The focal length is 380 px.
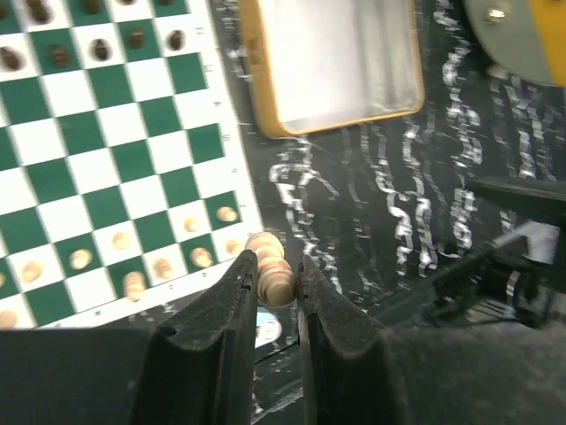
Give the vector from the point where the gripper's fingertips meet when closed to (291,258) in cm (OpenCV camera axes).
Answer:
(1.2, 3.5, 30.9)

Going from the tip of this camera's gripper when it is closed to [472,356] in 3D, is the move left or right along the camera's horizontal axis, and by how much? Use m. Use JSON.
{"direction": "right", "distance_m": 0.018}

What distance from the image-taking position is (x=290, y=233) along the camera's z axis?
45.5 cm

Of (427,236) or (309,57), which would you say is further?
(427,236)

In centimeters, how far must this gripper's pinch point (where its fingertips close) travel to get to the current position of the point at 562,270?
18.0

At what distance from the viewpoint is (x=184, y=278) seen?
41.0cm

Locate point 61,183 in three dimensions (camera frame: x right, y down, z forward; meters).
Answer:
(-0.206, -0.027, 0.354)

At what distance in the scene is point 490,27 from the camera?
1.599 feet

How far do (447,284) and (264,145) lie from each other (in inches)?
13.43

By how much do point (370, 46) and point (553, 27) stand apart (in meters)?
0.202

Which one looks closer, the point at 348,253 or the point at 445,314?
the point at 348,253

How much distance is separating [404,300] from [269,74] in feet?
1.173

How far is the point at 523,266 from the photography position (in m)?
0.519

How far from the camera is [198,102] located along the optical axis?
395 mm

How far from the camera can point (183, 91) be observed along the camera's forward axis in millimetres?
388

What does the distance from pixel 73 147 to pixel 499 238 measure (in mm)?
599

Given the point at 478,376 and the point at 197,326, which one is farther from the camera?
the point at 197,326

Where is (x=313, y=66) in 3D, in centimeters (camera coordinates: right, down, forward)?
(3.5, -16.8, 44.2)

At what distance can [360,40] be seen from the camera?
1.516 ft

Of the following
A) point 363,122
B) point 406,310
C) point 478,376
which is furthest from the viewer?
point 406,310

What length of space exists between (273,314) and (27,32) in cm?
37.2

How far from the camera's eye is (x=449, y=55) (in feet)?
1.709

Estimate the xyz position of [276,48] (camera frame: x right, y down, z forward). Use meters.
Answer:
(-0.007, -0.180, 0.422)

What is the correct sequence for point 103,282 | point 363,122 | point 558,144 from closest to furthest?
point 103,282
point 363,122
point 558,144

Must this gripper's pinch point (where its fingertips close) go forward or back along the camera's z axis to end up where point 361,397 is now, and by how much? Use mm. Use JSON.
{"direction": "back", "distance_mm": 98}

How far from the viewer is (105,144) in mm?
365

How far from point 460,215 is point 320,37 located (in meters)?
0.323
